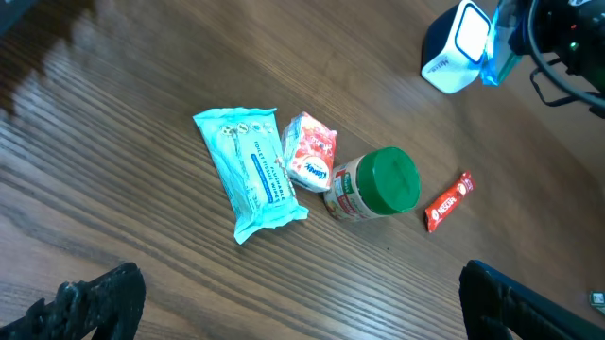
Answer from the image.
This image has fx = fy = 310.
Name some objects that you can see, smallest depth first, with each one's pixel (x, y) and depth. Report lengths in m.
1. light blue wipes packet: [244, 144]; 0.281 m
2. green lid jar: [385, 181]; 0.289 m
3. red and white packet: [308, 144]; 0.316 m
4. red candy wrapper: [436, 212]; 0.431 m
5. white and navy box: [454, 45]; 0.481 m

